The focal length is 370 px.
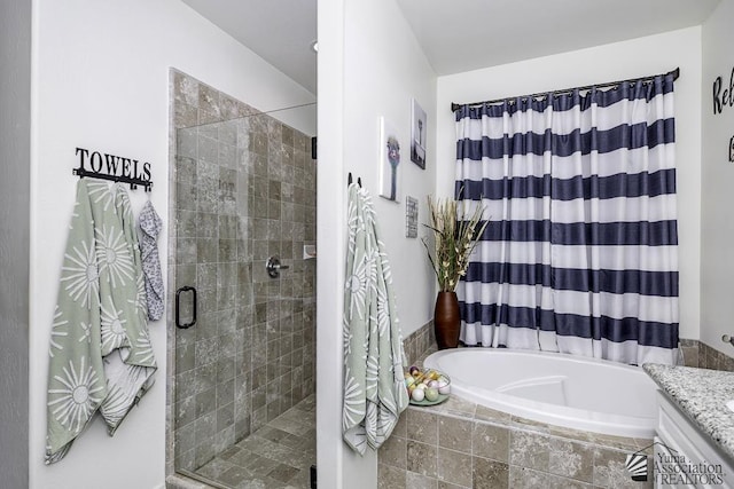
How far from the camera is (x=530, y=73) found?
246 cm

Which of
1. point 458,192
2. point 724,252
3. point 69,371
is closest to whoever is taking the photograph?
point 69,371

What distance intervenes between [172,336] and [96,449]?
0.53 m

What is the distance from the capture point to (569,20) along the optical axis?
2.02 meters

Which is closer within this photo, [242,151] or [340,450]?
[340,450]

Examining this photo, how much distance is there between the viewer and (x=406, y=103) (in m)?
2.09

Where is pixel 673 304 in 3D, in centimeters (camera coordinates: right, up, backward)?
(169, -33, -202)

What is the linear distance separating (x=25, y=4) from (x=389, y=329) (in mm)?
1788

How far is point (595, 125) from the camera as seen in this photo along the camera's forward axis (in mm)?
2191

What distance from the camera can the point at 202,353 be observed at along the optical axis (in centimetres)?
191

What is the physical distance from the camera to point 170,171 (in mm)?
1833

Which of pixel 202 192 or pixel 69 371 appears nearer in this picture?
pixel 69 371

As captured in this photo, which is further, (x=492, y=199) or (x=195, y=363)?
(x=492, y=199)

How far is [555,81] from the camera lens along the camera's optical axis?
7.86 feet

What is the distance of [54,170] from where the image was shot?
1341 millimetres

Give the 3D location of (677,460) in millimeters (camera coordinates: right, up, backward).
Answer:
(881, -615, -1040)

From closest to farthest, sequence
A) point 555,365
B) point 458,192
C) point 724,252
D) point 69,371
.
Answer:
point 69,371 → point 724,252 → point 555,365 → point 458,192

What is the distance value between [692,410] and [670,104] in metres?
1.86

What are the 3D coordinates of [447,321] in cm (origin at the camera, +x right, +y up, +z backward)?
(51, -49, -232)

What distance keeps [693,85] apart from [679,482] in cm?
213

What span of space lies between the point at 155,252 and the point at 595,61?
9.00 feet

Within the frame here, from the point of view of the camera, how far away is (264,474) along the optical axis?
1812 millimetres

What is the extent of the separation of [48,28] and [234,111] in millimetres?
908
